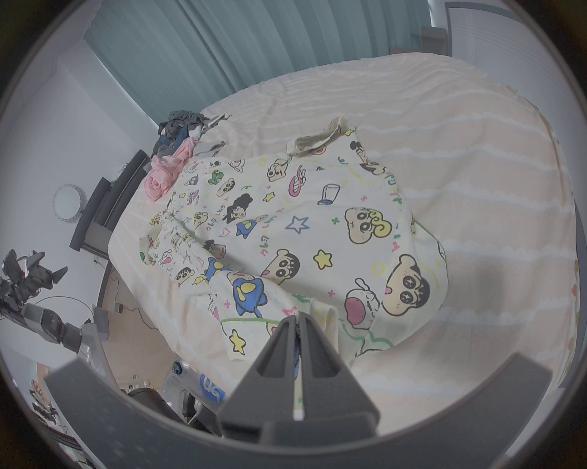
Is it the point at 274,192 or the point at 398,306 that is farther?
the point at 274,192

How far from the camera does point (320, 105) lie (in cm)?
37.1

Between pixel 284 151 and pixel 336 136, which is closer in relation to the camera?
pixel 336 136

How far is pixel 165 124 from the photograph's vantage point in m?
0.627

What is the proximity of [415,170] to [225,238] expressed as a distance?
30.9 centimetres

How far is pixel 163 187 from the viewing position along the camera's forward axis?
1.549 feet

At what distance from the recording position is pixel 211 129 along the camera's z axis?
0.626m

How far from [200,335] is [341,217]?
0.263 m

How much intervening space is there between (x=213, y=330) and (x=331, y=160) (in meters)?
0.316

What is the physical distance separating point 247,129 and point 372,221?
0.481m

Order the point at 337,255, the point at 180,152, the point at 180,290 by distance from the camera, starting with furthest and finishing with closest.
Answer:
1. the point at 180,152
2. the point at 180,290
3. the point at 337,255

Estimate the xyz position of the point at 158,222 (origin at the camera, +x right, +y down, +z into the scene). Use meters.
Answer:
(-0.376, -0.034, 0.360)

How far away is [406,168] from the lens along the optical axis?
0.634 feet

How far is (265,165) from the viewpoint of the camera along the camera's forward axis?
11.56 inches

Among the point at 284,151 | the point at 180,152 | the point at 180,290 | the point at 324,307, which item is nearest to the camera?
the point at 324,307

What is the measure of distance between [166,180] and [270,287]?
1.982 feet

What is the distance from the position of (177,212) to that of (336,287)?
0.390m

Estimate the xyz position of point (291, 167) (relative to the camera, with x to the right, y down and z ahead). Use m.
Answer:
(-0.003, -0.119, 0.267)

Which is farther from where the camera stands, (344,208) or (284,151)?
(284,151)

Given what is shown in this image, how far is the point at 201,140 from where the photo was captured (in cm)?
59.6

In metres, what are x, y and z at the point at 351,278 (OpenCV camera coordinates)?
(0.057, 0.043, 0.147)

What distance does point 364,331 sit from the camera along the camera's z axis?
0.119 m

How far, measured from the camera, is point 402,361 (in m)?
0.108
